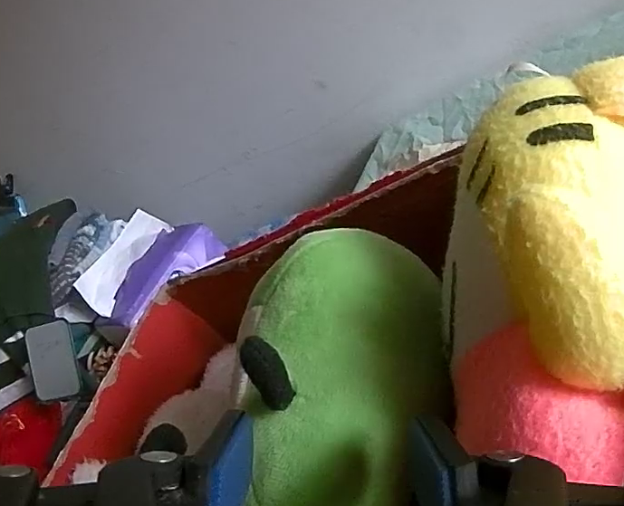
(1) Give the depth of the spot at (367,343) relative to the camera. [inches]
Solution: 7.5 in
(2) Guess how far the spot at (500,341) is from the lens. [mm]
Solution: 157 mm
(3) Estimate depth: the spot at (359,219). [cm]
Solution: 29.4 cm
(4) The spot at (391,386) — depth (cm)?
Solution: 18.7 cm
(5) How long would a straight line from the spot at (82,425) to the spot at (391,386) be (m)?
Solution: 0.193 m
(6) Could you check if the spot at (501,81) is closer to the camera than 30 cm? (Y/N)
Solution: N
